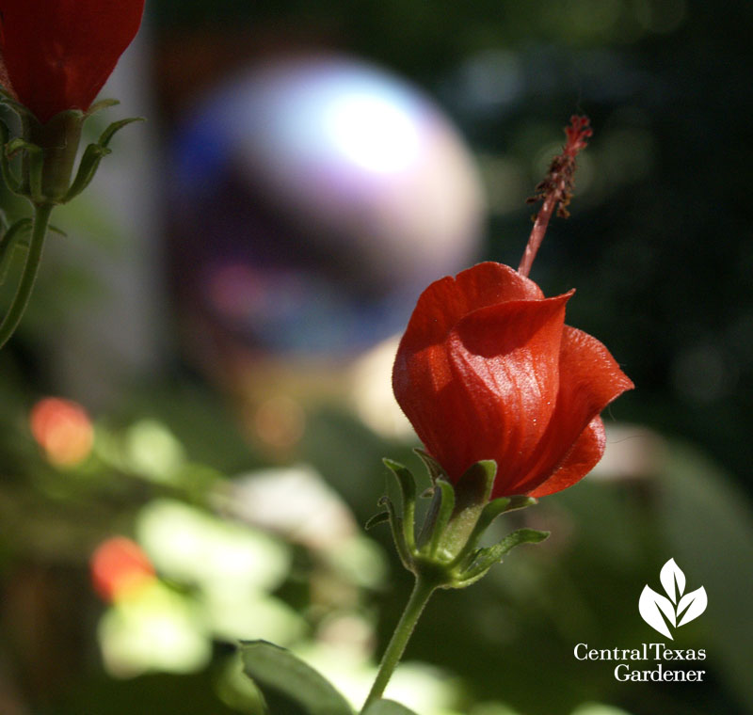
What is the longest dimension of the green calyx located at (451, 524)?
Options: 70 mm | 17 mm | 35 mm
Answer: 17 mm
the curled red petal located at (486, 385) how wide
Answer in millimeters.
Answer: 13 mm
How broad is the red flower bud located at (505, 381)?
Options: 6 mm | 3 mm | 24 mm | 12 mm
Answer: 24 mm
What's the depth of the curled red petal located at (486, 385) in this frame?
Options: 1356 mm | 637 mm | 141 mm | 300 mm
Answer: 141 mm
